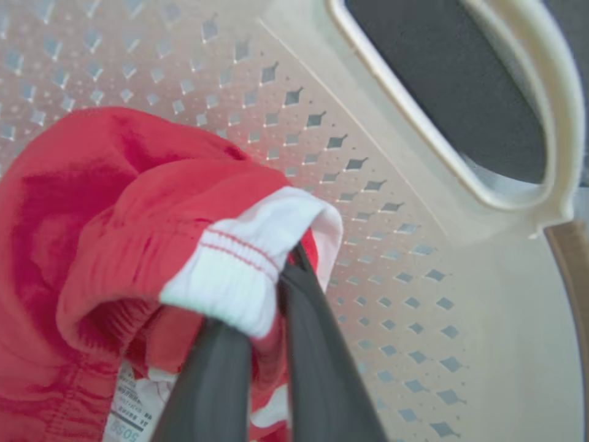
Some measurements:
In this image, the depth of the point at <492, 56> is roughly 21 centimeters.
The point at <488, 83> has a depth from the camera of 23 centimeters.
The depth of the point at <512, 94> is 22 centimeters.
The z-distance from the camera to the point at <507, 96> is 23 centimeters.
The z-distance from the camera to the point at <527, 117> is 23 centimeters.
